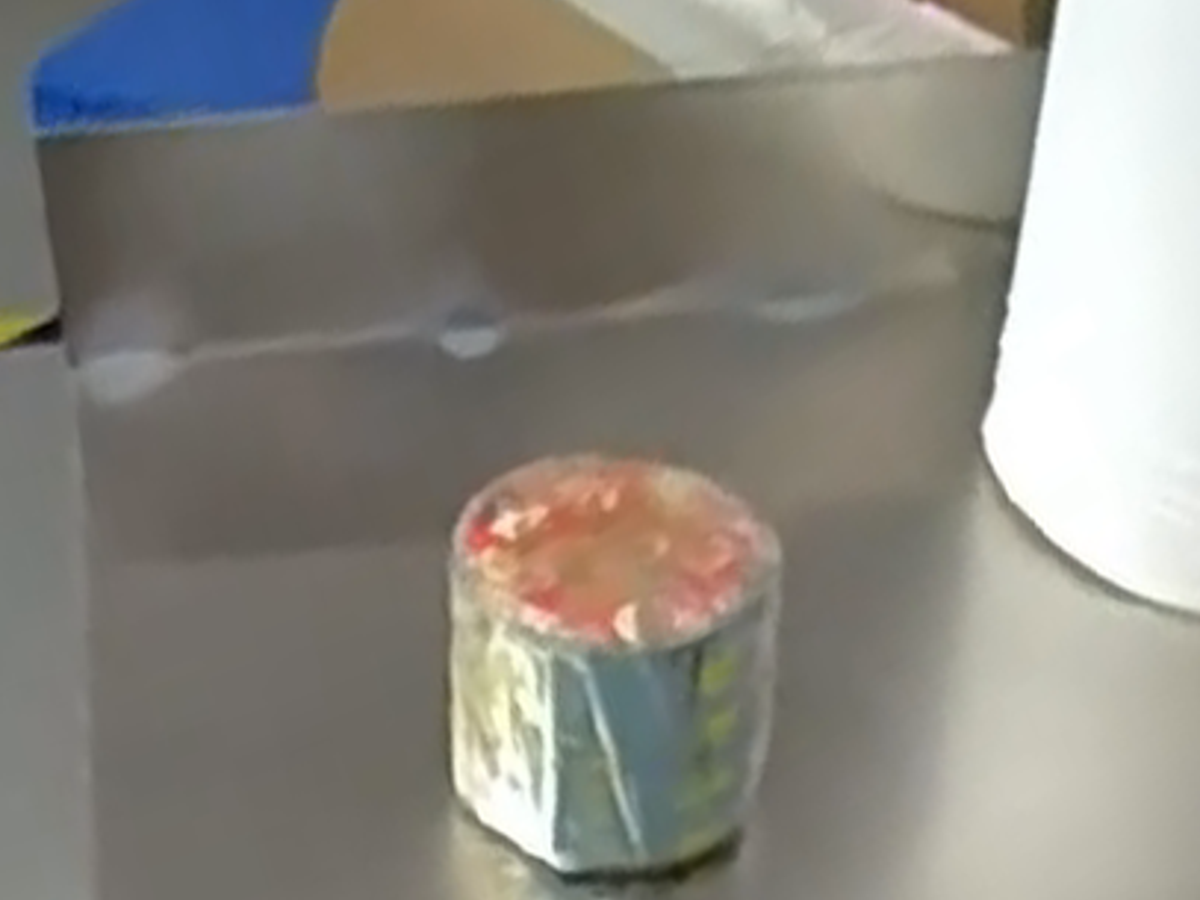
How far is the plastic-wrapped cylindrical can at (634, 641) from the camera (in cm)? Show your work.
Endpoints: (612, 455), (612, 879)
Physical size ≈ 12.0 cm
Apparent size = 879 − 455 = 424 px
Focal length ≈ 2300 px
Depth = focal length × physical size / apparent size = 2300 × 12.0 / 424 = 65.1 cm
